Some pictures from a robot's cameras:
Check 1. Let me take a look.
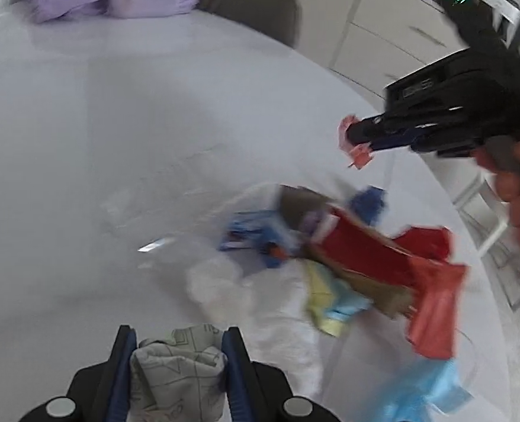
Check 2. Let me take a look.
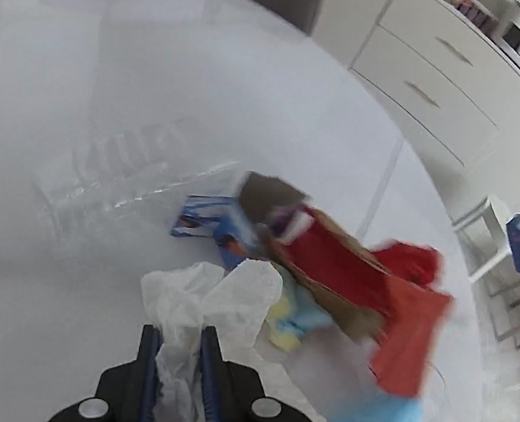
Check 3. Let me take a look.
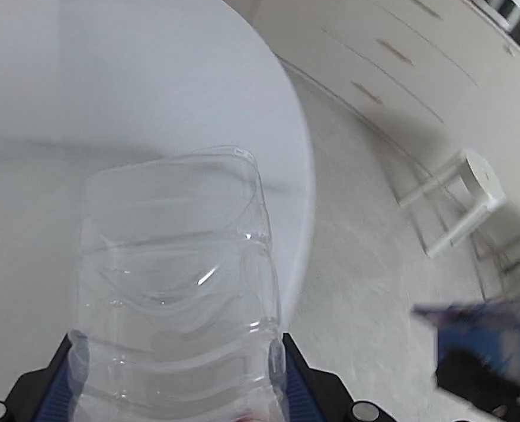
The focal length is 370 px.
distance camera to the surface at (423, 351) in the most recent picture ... 52.8 inches
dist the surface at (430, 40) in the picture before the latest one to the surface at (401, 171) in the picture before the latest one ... 59.8 inches
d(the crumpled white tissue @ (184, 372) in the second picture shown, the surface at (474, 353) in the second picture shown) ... 13.4 inches
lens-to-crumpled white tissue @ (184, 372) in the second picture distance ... 4.6 inches
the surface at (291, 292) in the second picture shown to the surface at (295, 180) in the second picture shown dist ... 5.3 inches
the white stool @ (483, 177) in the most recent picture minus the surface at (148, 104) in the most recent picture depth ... 41.1 inches
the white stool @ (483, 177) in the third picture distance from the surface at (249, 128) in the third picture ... 57.0 inches
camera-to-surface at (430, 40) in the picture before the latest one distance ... 60.7 inches
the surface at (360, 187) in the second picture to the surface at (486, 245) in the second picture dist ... 79.1 inches
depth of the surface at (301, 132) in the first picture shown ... 17.8 inches
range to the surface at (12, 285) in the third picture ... 9.2 inches
